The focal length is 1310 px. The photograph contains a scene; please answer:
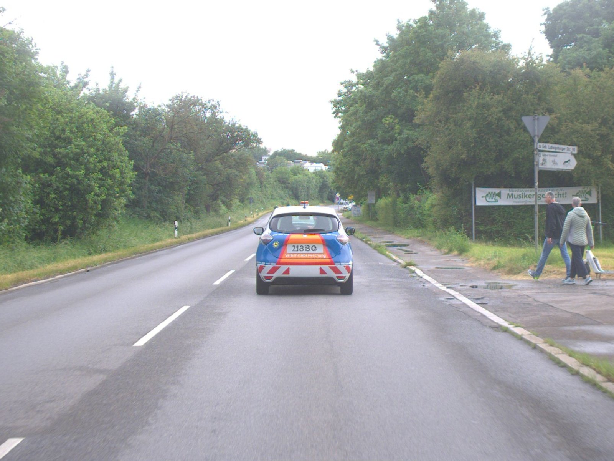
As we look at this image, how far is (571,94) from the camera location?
51.6m

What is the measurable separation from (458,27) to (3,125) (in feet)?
142

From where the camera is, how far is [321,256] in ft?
71.7

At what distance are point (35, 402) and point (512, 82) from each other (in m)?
42.6

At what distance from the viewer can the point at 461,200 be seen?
179ft

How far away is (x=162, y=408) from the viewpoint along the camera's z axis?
388 inches

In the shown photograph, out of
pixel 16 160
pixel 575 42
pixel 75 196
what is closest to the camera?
pixel 16 160

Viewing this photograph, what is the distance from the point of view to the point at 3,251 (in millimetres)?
37829

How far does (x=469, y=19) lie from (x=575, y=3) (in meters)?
9.34

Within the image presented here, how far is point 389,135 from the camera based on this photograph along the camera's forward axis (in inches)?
3078

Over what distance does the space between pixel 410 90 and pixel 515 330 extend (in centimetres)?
6154

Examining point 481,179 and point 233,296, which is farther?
point 481,179

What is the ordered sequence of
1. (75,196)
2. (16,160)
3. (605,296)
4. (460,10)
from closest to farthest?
(605,296) → (16,160) → (75,196) → (460,10)

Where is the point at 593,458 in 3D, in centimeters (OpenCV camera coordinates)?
(176, 139, 807)

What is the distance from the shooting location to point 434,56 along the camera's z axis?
78.1 meters

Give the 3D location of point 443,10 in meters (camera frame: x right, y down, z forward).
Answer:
(8.19, -13.09, 78.89)

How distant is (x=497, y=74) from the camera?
51.2m

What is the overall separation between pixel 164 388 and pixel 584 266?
15.9 metres

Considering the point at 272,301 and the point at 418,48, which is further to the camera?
the point at 418,48

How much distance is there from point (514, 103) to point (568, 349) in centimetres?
3794

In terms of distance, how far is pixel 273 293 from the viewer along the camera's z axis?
22165mm

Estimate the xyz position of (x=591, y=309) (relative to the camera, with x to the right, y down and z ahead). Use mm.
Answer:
(4000, 1095, 18435)

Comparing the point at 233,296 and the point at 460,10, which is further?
the point at 460,10
